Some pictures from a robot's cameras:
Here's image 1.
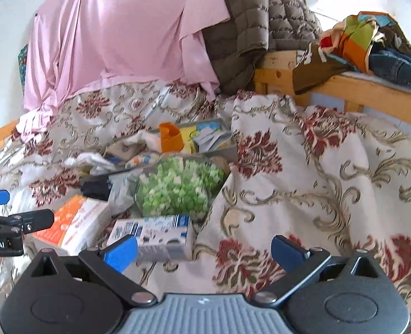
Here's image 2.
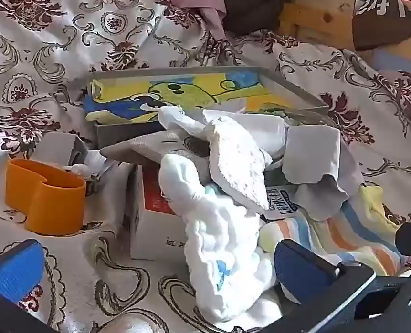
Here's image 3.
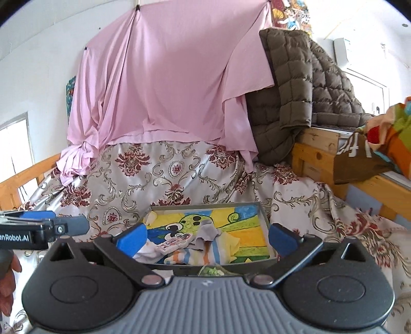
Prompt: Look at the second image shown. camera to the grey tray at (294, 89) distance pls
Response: Depth: 60.9 centimeters.

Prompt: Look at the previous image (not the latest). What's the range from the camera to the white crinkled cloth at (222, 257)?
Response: 21.3 centimeters.

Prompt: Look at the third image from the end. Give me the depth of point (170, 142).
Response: 41.8 centimeters, roughly.

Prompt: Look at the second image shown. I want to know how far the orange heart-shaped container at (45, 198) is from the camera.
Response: Somewhere near 23.8 centimeters.

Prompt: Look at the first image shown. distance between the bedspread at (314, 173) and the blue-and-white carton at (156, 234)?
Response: Just about 25.7 centimeters.

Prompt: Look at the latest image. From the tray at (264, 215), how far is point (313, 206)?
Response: I'd say 13.3 centimeters.

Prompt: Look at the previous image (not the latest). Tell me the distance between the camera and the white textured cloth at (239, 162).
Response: Looks like 26.4 centimeters.

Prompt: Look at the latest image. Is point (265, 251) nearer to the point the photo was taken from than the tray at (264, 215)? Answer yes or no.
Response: Yes

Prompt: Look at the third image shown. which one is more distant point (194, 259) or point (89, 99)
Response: I think point (89, 99).

